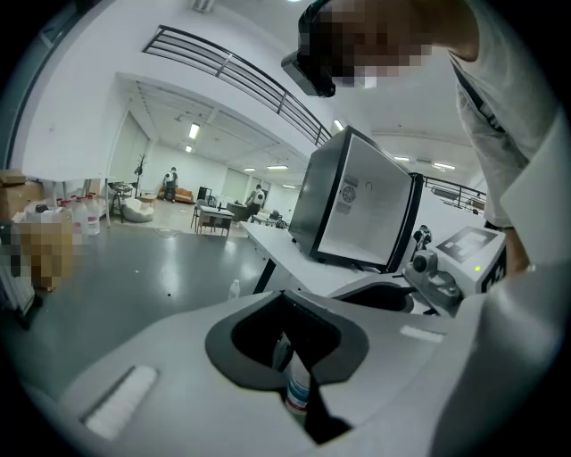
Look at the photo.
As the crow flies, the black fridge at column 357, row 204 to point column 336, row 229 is 176 millimetres.
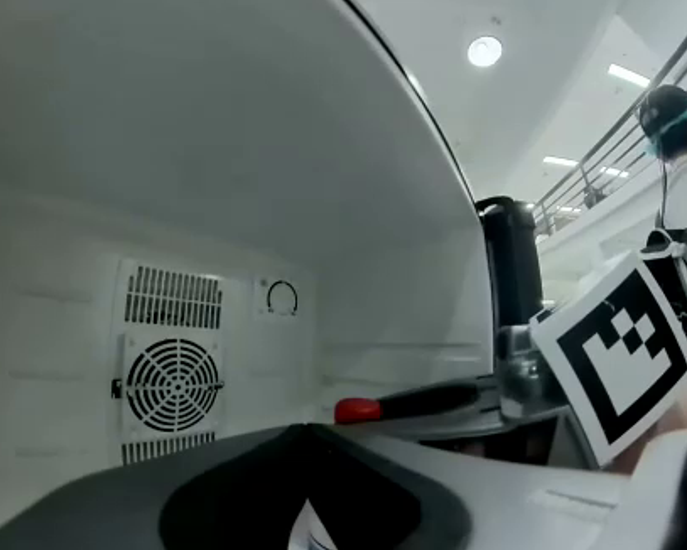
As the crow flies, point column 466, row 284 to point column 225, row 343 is 236 millimetres.
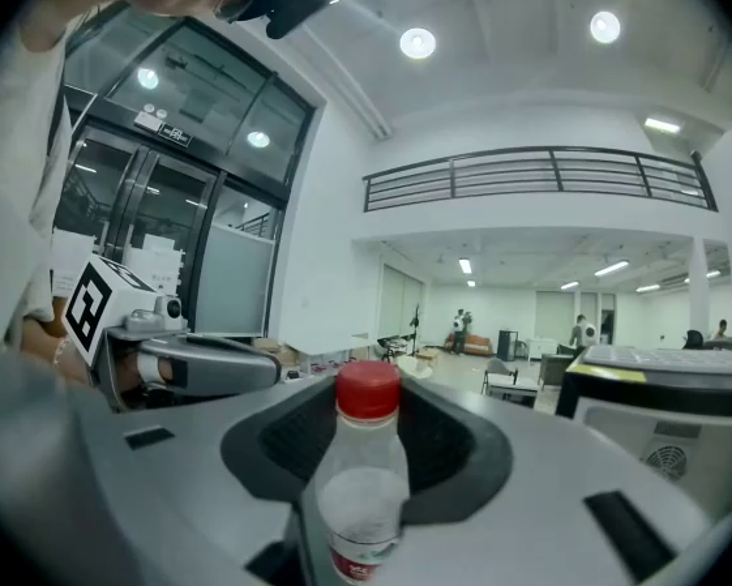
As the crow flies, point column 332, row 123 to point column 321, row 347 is 3461 millimetres.
